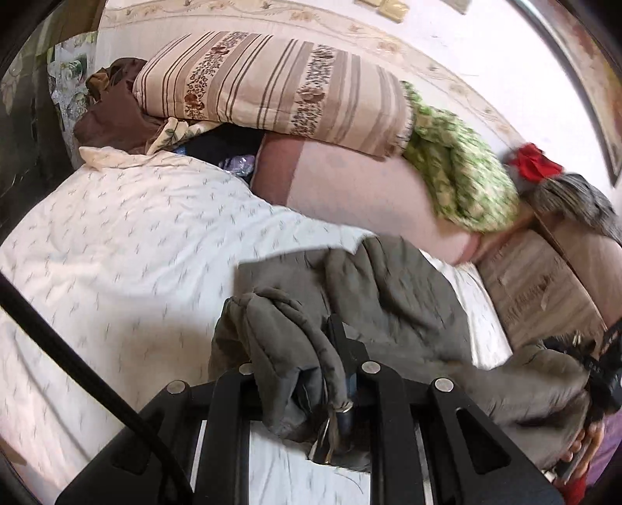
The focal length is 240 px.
1. Say which is more distant from the camera: pixel (147, 275) or pixel (309, 373).
Probably pixel (147, 275).
2. Which of the two, pixel (184, 157) or pixel (165, 328), is further from the camera?
pixel (184, 157)
3. Figure out whether pixel (252, 166) or pixel (362, 310) is nearer the camera.
Pixel (362, 310), it seems.
4. Guess how far pixel (124, 293) is from the lens.
Around 29.1 centimetres.
5. Let me check the distance from pixel (184, 157) to pixel (147, 275).
approx 35.7 centimetres
